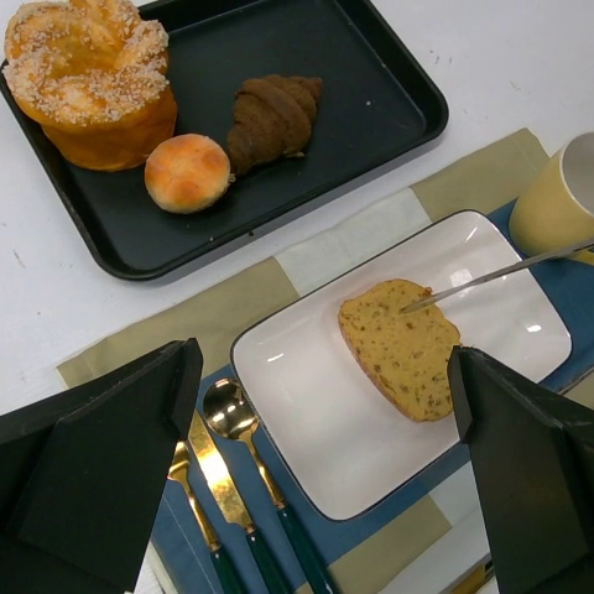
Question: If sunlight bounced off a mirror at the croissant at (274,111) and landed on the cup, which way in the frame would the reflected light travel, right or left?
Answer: right

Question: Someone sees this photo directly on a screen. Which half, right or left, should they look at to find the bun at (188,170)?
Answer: left

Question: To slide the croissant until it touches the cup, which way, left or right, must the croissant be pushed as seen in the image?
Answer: right

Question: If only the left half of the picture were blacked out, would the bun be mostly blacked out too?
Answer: yes

